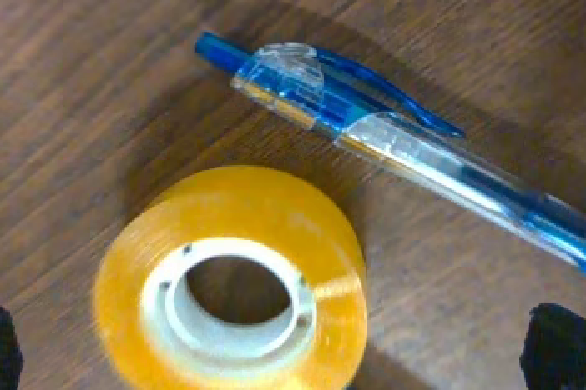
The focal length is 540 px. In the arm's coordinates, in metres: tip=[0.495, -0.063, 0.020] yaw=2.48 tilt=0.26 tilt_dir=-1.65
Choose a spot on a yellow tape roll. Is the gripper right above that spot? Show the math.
Yellow tape roll: at (241, 379)
Where the gripper would land: (283, 291)
Error right in the image ~ -0.008 m
Error up in the image ~ -0.020 m
Image right, in the arm's axes = (cos(yaw), sin(yaw)) = (cos(2.48), sin(2.48)) = (-0.789, 0.614)
Image up, in the arm's axes = (-sin(yaw), cos(yaw)) = (-0.614, -0.789)
Move = error right * image right + error up * image up = -0.008 * (-0.789, 0.614) + (-0.020) * (-0.614, -0.789) = (0.019, 0.011) m
New position = tip + move = (0.495, -0.063) + (0.019, 0.011) = (0.514, -0.052) m
Distance to move = sqrt(0.019**2 + 0.011**2) = 0.022 m
Lined up (within 0.02 m)? 0.022 >= 0.02, so no
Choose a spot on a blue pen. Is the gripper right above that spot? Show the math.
Blue pen: at (301, 80)
Where the gripper would land: (283, 291)
Error right in the image ~ 0.002 m
Error up in the image ~ 0.042 m
Image right, in the arm's axes = (cos(yaw), sin(yaw)) = (cos(2.48), sin(2.48)) = (-0.789, 0.614)
Image up, in the arm's axes = (-sin(yaw), cos(yaw)) = (-0.614, -0.789)
Move = error right * image right + error up * image up = 0.002 * (-0.789, 0.614) + 0.042 * (-0.614, -0.789) = (-0.027, -0.032) m
New position = tip + move = (0.495, -0.063) + (-0.027, -0.032) = (0.468, -0.095) m
Distance to move = sqrt((-0.027)**2 + (-0.032)**2) = 0.042 m
Lined up (within 0.02 m)? 0.042 >= 0.02, so no
